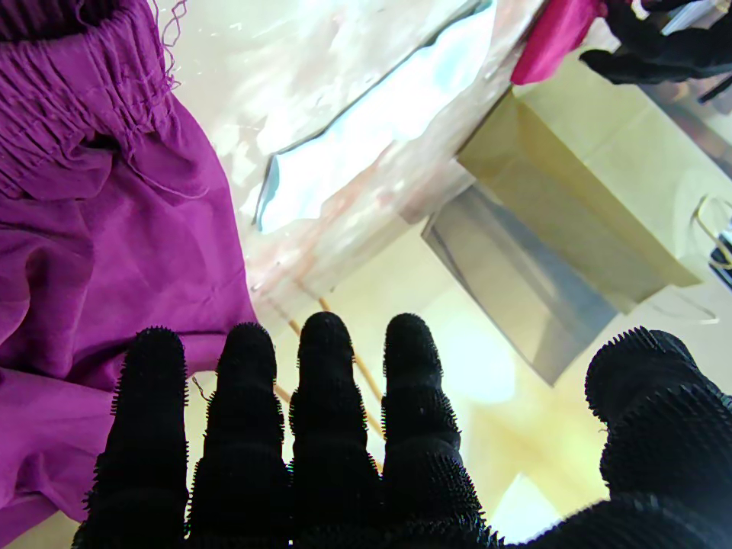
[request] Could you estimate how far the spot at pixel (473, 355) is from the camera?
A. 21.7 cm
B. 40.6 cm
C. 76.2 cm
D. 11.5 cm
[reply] C
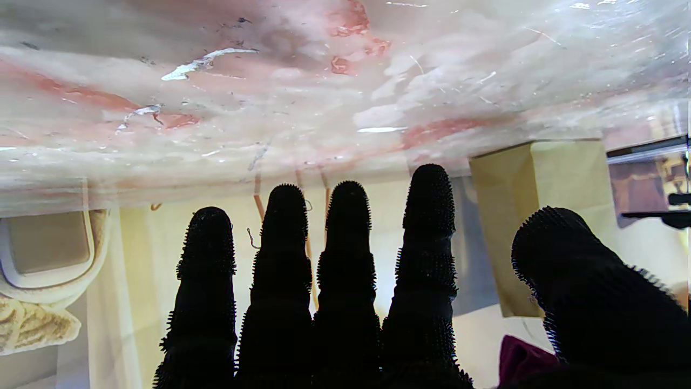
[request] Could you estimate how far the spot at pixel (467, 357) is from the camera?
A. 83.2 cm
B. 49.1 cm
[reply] A
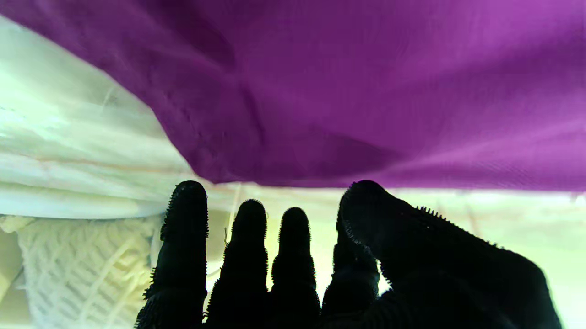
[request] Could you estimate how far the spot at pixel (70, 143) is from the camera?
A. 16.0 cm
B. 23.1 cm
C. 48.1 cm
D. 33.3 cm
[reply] A
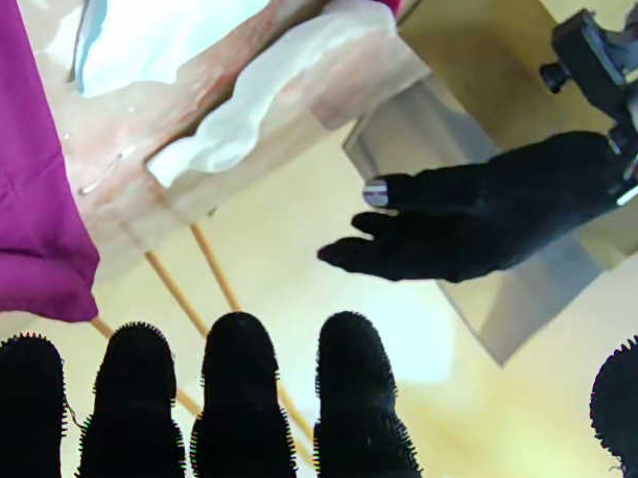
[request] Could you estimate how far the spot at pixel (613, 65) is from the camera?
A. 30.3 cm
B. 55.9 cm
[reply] A
